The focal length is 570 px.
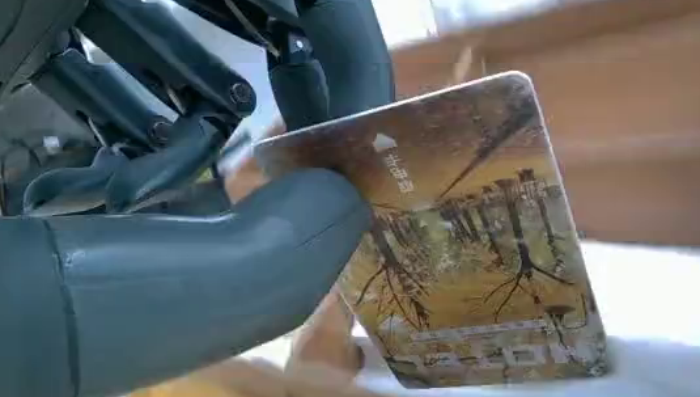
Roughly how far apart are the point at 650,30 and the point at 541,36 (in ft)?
0.13

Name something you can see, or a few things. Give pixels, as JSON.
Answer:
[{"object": "card", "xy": [463, 243]}]

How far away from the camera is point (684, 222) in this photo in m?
0.16

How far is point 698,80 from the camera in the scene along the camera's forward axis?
19.1 cm

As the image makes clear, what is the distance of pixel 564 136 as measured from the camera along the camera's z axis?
220 mm

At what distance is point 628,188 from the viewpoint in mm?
168

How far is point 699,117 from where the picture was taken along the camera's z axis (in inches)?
7.66

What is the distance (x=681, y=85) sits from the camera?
194mm

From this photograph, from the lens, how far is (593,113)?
211 millimetres

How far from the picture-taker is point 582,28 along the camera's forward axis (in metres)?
0.22

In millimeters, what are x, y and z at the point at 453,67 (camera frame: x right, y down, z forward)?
(46, -59, 256)

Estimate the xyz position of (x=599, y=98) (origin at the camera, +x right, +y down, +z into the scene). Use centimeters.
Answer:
(9.0, -3.6, 20.8)
